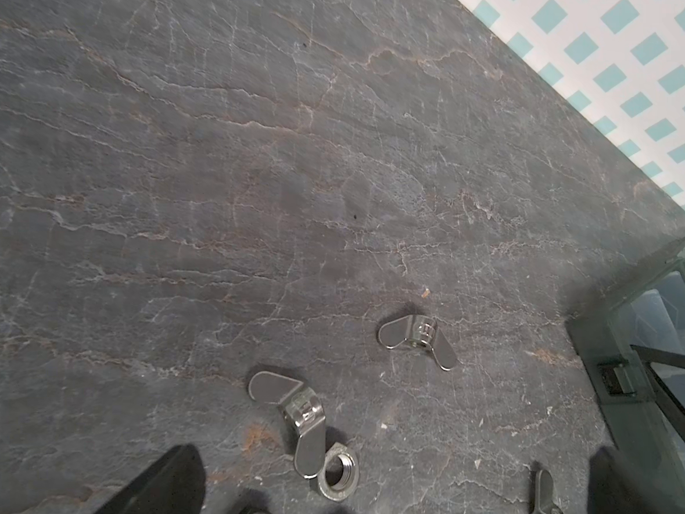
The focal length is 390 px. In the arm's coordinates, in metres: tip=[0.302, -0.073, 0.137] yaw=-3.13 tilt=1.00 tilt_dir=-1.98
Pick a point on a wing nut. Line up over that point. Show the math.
Wing nut: pixel (299, 424)
Spot straight below the gripper: (247, 453)
Error right in the image ≈ 0.020 m
Error up in the image ≈ 0.013 m
Image right, in the arm's axes = (cos(yaw), sin(yaw)) = (cos(-3.13), sin(-3.13)) = (-1.000, -0.012)
Image up, in the arm's axes = (-sin(yaw), cos(yaw)) = (0.012, -1.000)
Move = error right * image right + error up * image up = 0.020 * (-1.000, -0.012) + 0.013 * (0.012, -1.000) = (-0.020, -0.013) m
Target = tip + move = (0.302, -0.073) + (-0.020, -0.013) = (0.282, -0.086) m
Length of the move = sqrt((-0.020)^2 + (-0.013)^2) = 0.024 m
Lined up before the move (within 0.02 m)? 0.024 >= 0.02, so no
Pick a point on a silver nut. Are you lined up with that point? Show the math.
Silver nut: pixel (340, 474)
Spot straight below the gripper: (247, 453)
Error right in the image ≈ 0.050 m
Error up in the image ≈ -0.011 m
Image right, in the arm's axes = (cos(yaw), sin(yaw)) = (cos(-3.13), sin(-3.13)) = (-1.000, -0.012)
Image up, in the arm's axes = (-sin(yaw), cos(yaw)) = (0.012, -1.000)
Move = error right * image right + error up * image up = 0.050 * (-1.000, -0.012) + (-0.011) * (0.012, -1.000) = (-0.050, 0.010) m
Target = tip + move = (0.302, -0.073) + (-0.050, 0.010) = (0.252, -0.063) m
Length of the move = sqrt((-0.050)^2 + 0.010^2) = 0.051 m
Lined up (within 0.02 m)? 0.051 >= 0.02, so no
